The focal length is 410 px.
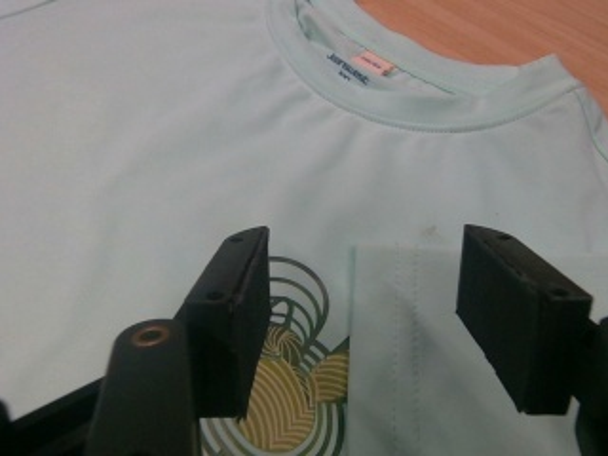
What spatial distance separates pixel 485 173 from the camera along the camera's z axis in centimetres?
14.5

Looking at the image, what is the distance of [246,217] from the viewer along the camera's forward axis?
0.457 feet

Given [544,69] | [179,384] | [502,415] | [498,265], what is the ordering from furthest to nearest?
[544,69] > [502,415] > [498,265] > [179,384]

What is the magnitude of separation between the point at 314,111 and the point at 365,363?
0.096 m

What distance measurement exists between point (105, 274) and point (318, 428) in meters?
0.080

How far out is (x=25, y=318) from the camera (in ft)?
0.414

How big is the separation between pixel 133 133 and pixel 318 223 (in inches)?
3.13

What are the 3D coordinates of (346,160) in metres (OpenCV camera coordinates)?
(0.016, -0.024, 0.149)

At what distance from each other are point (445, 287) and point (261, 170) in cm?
7.4

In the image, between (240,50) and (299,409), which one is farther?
(240,50)

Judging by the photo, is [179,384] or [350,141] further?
[350,141]

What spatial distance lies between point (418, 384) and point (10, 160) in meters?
0.160

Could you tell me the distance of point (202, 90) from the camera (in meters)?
0.168

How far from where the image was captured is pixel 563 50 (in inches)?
6.97

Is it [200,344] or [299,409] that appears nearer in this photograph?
[200,344]

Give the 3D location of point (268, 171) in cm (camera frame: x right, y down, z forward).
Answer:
(-1.2, -2.0, 14.7)

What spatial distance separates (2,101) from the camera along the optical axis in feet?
0.554

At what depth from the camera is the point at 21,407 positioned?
0.374 feet

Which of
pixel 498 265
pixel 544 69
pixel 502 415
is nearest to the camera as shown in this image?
pixel 498 265

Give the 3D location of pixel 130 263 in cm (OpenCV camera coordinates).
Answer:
(-5.5, 1.1, 13.3)

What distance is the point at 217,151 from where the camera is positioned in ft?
0.502

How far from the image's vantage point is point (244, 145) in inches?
6.04

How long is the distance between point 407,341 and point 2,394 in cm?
11.3
